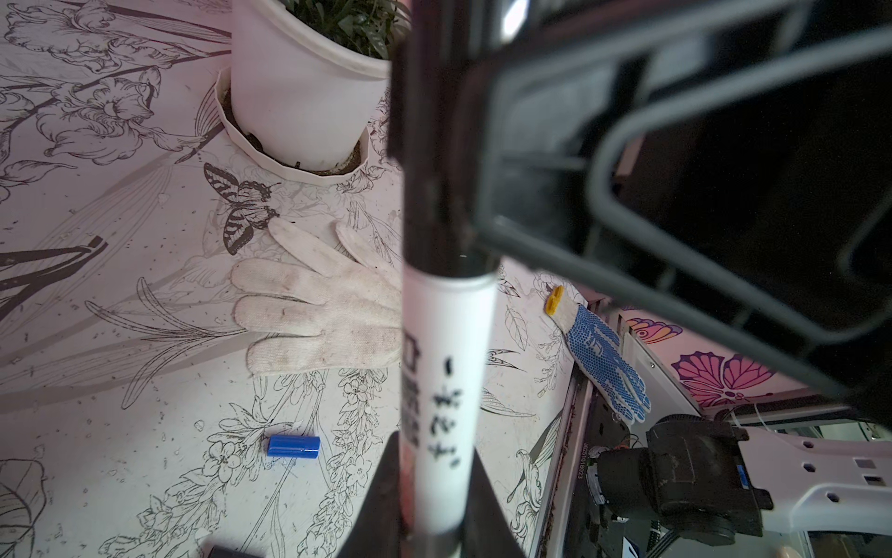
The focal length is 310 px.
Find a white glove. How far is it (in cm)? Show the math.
Pixel: (342, 330)
Edges: (313, 235), (321, 369)
Span in pixels = sqrt((321 - 313)^2 + (369 - 235)^2) = 134 px
Actual span ≈ 12.1 cm
Distance from the camera = focal length * actual span / span in pixels = 310 * 12.1 / 134 = 28.0 cm
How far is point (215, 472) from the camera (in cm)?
20.3
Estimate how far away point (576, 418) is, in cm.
40.2
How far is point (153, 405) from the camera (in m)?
0.20
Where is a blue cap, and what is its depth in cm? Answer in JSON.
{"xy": [286, 446], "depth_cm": 22.0}
